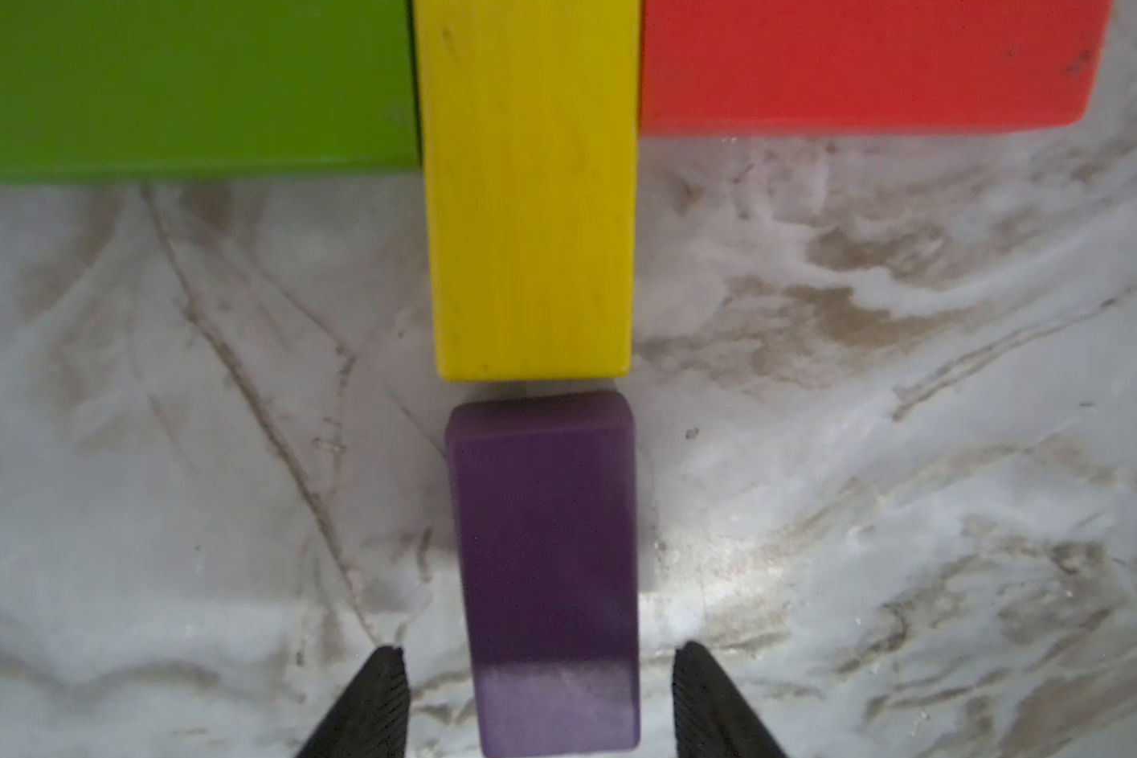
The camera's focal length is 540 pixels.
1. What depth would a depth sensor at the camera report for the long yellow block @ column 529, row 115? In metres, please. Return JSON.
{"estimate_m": 0.070}
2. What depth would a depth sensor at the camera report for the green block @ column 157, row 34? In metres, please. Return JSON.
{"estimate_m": 0.067}
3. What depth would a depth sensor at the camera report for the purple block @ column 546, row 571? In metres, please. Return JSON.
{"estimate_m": 0.088}
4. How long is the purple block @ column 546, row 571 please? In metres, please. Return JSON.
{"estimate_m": 0.062}
